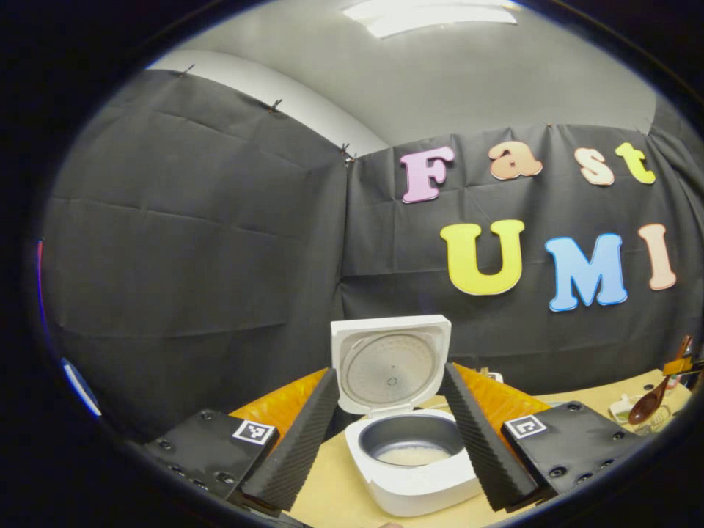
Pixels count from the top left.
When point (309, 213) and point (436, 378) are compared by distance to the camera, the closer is point (436, 378).
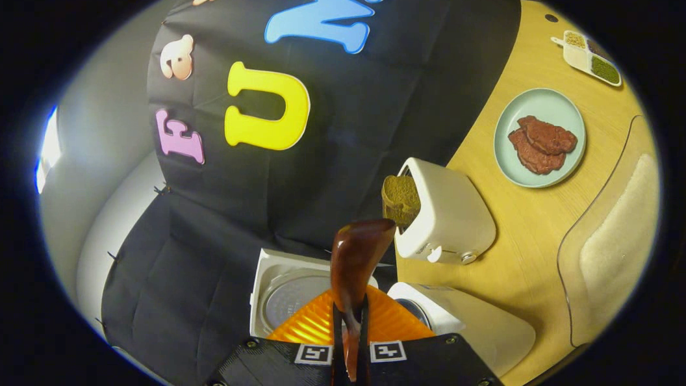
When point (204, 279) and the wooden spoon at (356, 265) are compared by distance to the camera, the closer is the wooden spoon at (356, 265).
